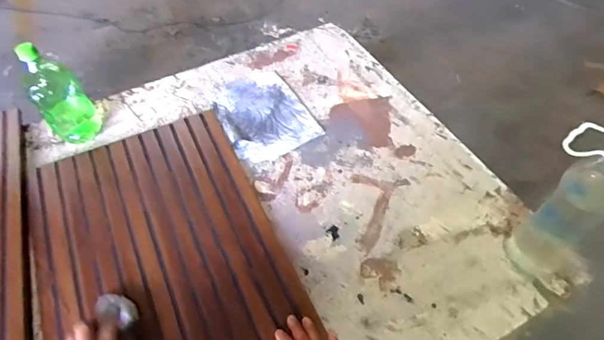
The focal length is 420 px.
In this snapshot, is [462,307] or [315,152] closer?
[462,307]

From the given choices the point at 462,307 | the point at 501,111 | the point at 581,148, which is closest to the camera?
the point at 581,148

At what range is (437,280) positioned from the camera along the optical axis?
669 millimetres

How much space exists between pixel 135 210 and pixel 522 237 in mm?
640

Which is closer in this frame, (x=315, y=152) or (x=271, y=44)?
(x=315, y=152)

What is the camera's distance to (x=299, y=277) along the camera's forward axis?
26.24 inches

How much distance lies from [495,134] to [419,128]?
52.97 inches

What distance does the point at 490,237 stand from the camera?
0.717 meters

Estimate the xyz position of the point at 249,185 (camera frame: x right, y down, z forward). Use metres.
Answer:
(-0.097, 0.028, 0.770)

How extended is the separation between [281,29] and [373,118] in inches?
70.28

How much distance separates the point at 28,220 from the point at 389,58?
6.165 feet

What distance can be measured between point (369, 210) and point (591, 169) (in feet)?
1.090

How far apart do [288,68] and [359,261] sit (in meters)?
0.502

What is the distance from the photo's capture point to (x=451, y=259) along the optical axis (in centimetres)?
69.3

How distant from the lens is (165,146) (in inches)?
31.79

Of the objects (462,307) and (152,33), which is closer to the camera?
(462,307)

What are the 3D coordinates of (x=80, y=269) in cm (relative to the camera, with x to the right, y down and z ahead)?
(-34.9, 15.6, 65.5)

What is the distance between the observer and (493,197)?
2.496 ft

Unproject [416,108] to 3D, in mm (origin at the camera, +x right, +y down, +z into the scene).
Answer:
(245, -132, 898)

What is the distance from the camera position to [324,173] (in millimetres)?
787

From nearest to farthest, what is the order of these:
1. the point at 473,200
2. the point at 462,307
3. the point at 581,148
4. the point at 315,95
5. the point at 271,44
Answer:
the point at 581,148 < the point at 462,307 < the point at 473,200 < the point at 315,95 < the point at 271,44

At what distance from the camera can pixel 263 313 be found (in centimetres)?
61.9

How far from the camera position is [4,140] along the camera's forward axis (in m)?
0.751
